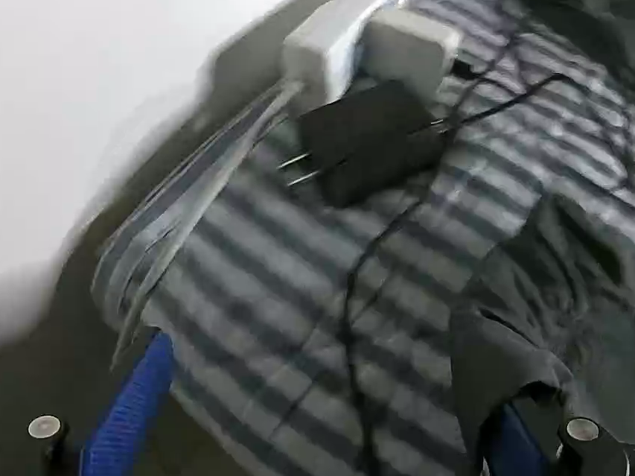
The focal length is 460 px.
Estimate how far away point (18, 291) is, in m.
0.239
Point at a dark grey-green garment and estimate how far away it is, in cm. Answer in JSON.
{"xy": [566, 308], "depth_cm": 20.0}
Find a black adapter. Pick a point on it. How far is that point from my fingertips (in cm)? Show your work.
Where the fingertips would meet: at (310, 324), depth: about 13.1 cm
Black adapter: at (376, 136), depth: about 23.1 cm
Forward = object depth - fingertip depth = 23.1 - 13.1 = 10.0 cm
Right of the fingertips: about 3.3 cm
Down from the fingertips: about -7.0 cm
Straight-line distance = sqrt(forward^2 + right^2 + down^2) = sqrt(10.0^2 + 3.3^2 + (-7.0)^2) = 12.6 cm
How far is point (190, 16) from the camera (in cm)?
24.4
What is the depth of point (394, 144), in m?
0.231
